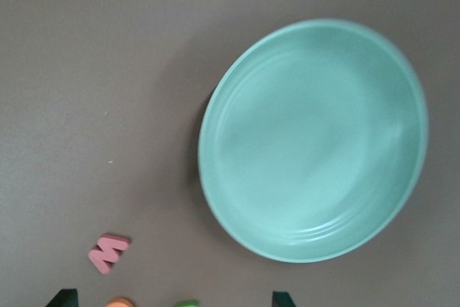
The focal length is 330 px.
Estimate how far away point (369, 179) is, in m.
0.30
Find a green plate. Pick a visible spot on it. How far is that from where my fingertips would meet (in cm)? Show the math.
Where the fingertips would meet: pixel (177, 298), depth ≈ 16.4 cm
Green plate: pixel (316, 144), depth ≈ 29.1 cm
Forward = object depth - fingertip depth = 29.1 - 16.4 = 12.7 cm
Right of the fingertips ≈ 11.5 cm
Down from the fingertips ≈ -9.1 cm
Distance = sqrt(forward^2 + right^2 + down^2) = sqrt(12.7^2 + 11.5^2 + (-9.1)^2) = 19.4 cm
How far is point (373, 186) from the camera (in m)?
0.31
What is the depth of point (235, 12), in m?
0.26
